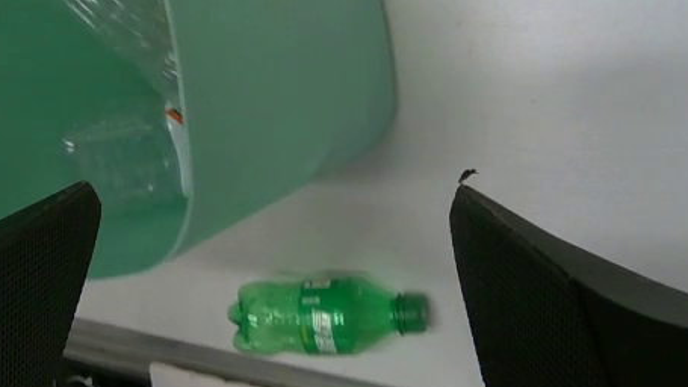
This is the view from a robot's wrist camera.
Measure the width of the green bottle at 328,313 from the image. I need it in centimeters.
Approximately 6.0 cm.
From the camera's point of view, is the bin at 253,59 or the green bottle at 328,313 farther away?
My answer is the green bottle.
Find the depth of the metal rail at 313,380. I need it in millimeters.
543 mm from the camera.
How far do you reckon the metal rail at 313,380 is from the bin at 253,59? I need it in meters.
0.378 m
